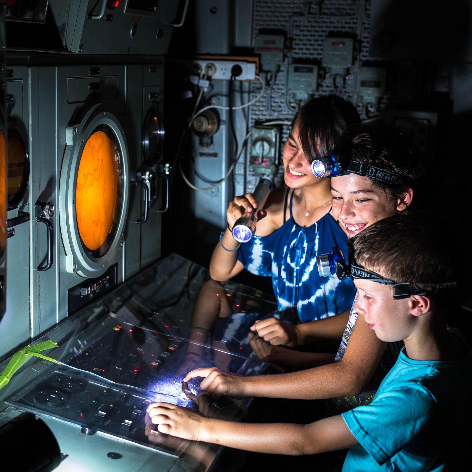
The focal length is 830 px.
[request] What's your best estimate of how long the wall-mounted electrical box at (223, 69) is? Measure in metres.
[reply] 0.25 m.
